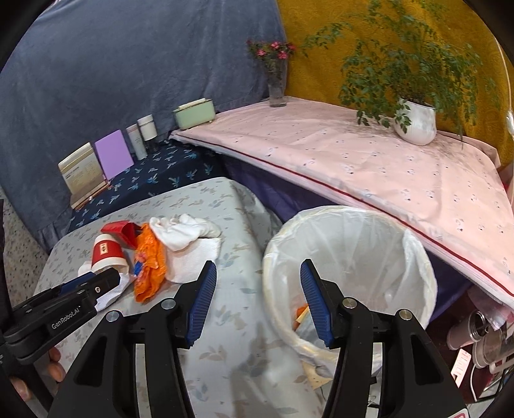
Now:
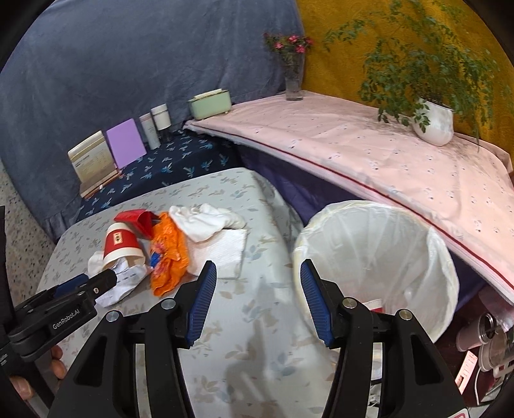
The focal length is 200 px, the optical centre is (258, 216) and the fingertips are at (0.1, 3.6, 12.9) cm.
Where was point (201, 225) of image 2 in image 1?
[178, 235]
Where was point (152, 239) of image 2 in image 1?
[135, 249]
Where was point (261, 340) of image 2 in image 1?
[231, 342]
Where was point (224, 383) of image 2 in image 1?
[198, 382]
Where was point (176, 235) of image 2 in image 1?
[156, 245]
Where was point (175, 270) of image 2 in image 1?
[154, 277]
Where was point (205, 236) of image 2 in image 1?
[182, 245]
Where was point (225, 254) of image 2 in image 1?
[200, 262]
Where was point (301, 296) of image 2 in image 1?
[270, 300]
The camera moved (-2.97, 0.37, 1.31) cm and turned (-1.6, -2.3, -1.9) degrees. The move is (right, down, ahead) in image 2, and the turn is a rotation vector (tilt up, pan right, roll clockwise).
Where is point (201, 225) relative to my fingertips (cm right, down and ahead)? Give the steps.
Same point in image 1: (178, 235)
Lens distortion: too large to triangulate
Depth by eye ≈ 27.5 cm
Right of the camera ≈ -8.1 cm
Down from the camera ≈ 1.3 cm
From the fingertips = (right, down, depth) - fingertips = (-8.1, 1.3, 27.5) - (0.1, 3.6, 12.9) = (-8.2, -2.3, 14.6) cm
Would closing now pinch that exact spot? no
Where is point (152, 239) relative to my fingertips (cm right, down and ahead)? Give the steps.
Same point in image 1: (135, 249)
Lens distortion: too large to triangulate
Depth by eye ≈ 31.6 cm
Right of the camera ≈ -18.8 cm
Down from the camera ≈ 4.1 cm
From the fingertips = (right, down, depth) - fingertips = (-18.8, 4.1, 31.6) - (0.1, 3.6, 12.9) = (-18.9, 0.5, 18.7) cm
Would closing now pinch that exact spot? no
